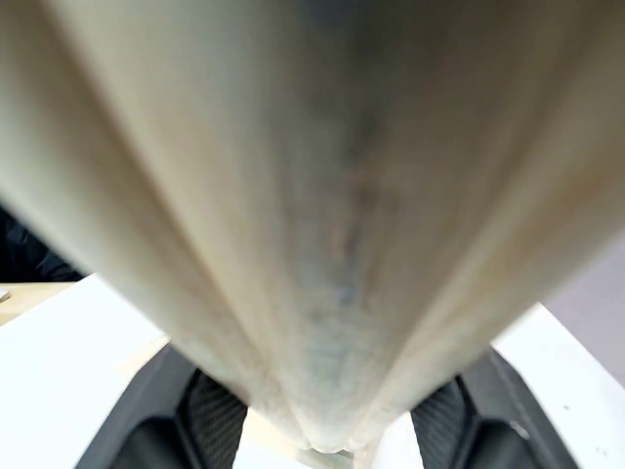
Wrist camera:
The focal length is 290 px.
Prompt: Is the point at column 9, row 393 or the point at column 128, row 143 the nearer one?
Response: The point at column 128, row 143

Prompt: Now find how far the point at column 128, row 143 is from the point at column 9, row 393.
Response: 0.356 meters

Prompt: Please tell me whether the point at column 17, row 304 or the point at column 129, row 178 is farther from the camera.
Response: The point at column 17, row 304

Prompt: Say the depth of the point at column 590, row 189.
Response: 0.043 meters

